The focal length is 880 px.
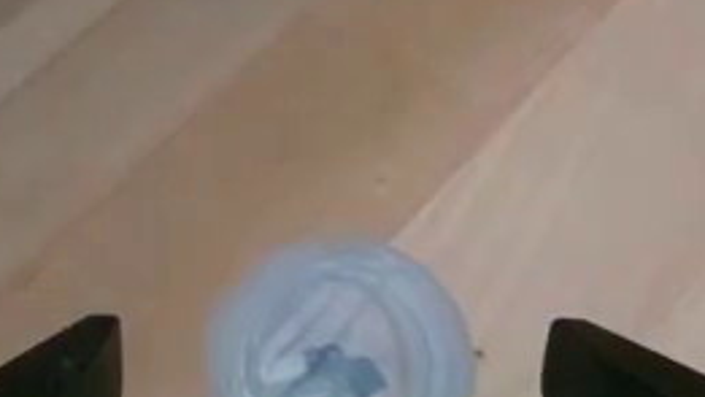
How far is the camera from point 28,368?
0.09 meters

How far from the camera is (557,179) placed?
0.602ft

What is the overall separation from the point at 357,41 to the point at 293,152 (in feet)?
0.10

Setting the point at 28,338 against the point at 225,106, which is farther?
the point at 225,106

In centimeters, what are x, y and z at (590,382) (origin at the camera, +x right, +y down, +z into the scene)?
(2.5, 1.9, 9.5)

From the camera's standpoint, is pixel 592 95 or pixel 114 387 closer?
pixel 114 387

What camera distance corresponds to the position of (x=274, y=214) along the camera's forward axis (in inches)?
6.91

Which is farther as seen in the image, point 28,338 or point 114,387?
point 28,338

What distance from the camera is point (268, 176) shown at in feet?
0.59

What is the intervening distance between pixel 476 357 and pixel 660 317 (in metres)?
0.04

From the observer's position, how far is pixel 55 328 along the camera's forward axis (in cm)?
16.3

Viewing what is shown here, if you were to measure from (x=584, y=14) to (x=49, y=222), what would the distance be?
4.89 inches

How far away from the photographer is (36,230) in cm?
17.1

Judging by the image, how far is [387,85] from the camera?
0.623 feet

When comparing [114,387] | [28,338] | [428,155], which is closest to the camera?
[114,387]

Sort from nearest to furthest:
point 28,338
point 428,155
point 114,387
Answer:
1. point 114,387
2. point 28,338
3. point 428,155

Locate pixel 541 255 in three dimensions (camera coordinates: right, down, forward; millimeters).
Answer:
(36, 11, 177)

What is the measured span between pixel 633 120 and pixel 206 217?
9.1 cm

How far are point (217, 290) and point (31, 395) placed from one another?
8.8cm

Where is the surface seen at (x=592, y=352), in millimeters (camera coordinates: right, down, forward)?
(25, 16, 96)

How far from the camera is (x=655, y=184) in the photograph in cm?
18.5

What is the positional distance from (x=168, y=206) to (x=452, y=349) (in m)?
0.06

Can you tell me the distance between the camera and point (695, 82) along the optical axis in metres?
0.20
